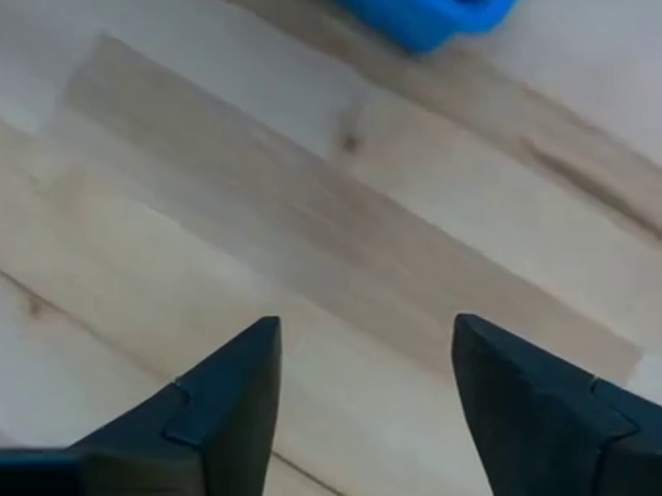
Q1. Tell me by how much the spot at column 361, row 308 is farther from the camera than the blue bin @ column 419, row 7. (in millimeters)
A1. approx. 48 mm

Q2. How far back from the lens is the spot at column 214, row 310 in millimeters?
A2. approx. 173 mm

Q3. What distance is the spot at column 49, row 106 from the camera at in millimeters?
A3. approx. 175 mm

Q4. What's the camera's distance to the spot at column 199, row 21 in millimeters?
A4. approx. 177 mm

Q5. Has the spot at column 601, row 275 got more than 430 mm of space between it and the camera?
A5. no

